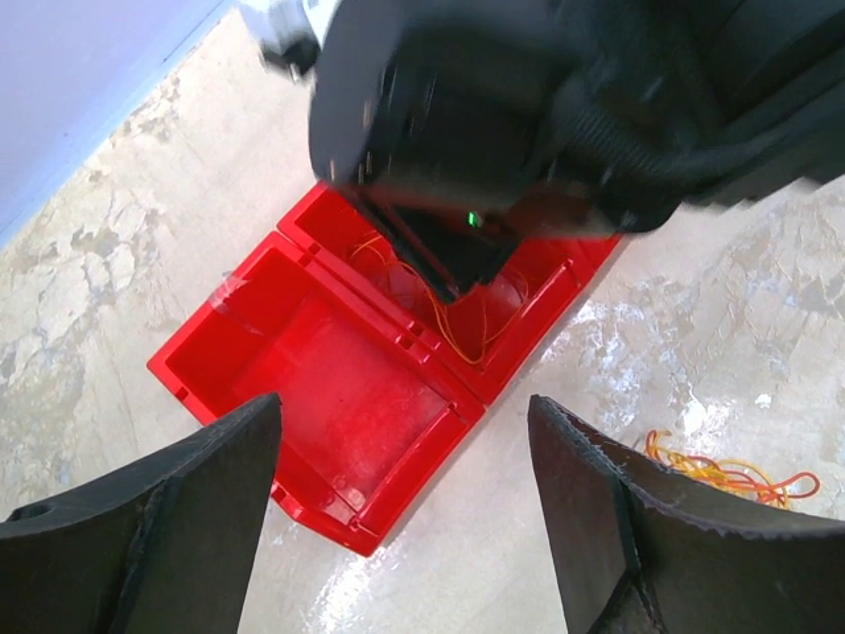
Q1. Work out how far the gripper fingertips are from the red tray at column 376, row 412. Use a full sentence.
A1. The gap between the jaw tips and the red tray at column 376, row 412 is about 230 mm.

